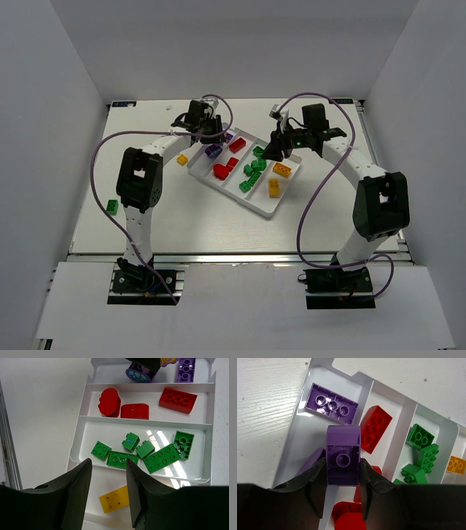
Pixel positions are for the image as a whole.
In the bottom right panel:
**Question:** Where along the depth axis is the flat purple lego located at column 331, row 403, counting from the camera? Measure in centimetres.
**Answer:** 18.0 centimetres from the camera.

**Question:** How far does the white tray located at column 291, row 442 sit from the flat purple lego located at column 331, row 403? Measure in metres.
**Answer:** Best guess: 0.073 metres.

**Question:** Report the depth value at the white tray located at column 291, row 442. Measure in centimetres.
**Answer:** Roughly 18.6 centimetres from the viewpoint.

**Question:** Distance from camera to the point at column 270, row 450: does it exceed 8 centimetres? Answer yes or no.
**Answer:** Yes.

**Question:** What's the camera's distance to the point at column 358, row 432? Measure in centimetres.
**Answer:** The point at column 358, row 432 sits about 13.4 centimetres away.

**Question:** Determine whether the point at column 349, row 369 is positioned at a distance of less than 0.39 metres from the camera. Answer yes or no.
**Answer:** Yes.

